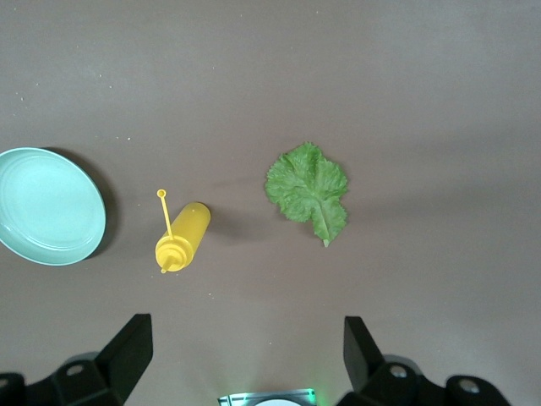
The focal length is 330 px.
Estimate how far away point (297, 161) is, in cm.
49.5
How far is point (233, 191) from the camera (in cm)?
52.3
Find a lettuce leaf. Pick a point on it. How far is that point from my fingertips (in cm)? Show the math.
Where the fingertips would meet: at (251, 323), depth: about 16.4 cm
Lettuce leaf: at (307, 185), depth: about 50.4 cm
Forward = object depth - fingertip depth = 50.4 - 16.4 = 34.0 cm
Right of the fingertips: about 6.4 cm
Down from the fingertips: about -8.9 cm
Distance = sqrt(forward^2 + right^2 + down^2) = sqrt(34.0^2 + 6.4^2 + (-8.9)^2) = 35.7 cm
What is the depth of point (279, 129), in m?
0.490
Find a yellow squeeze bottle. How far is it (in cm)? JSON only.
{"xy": [177, 245], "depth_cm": 39.5}
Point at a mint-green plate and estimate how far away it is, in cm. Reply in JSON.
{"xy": [51, 203], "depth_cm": 53.2}
